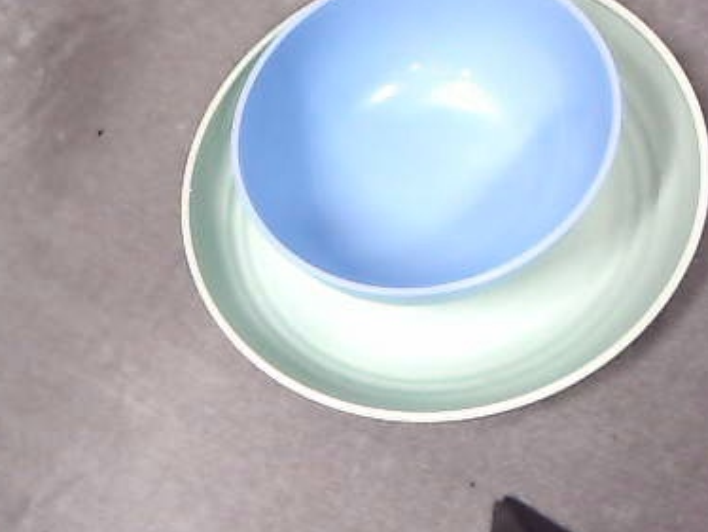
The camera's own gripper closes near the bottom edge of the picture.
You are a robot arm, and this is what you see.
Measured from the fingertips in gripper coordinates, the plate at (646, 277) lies 0.148 m right, 0.024 m down and 0.189 m forward.
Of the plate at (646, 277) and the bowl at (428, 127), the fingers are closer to the plate.
